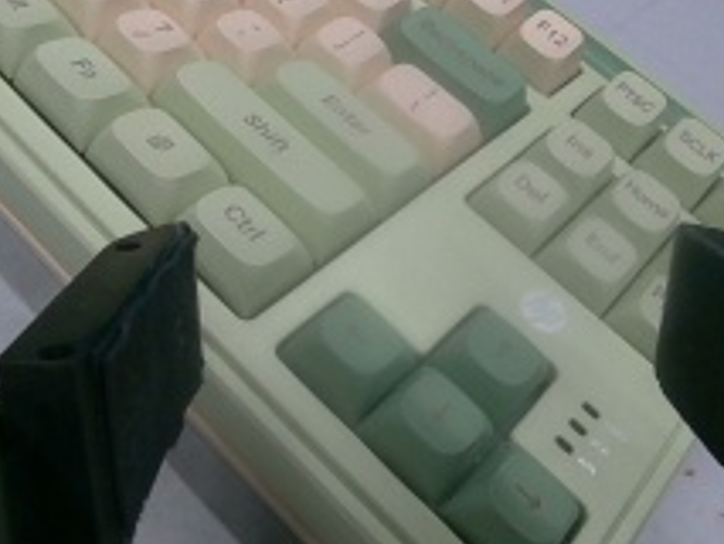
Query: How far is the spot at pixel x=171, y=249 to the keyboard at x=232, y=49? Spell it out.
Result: Eight centimetres
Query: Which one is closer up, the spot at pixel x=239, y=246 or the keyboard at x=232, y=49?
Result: The spot at pixel x=239, y=246
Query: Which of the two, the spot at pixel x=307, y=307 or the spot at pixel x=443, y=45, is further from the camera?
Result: The spot at pixel x=443, y=45
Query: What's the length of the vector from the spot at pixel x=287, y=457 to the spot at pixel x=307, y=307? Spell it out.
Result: Three centimetres
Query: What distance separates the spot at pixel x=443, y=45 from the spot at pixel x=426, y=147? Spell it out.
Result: Three centimetres
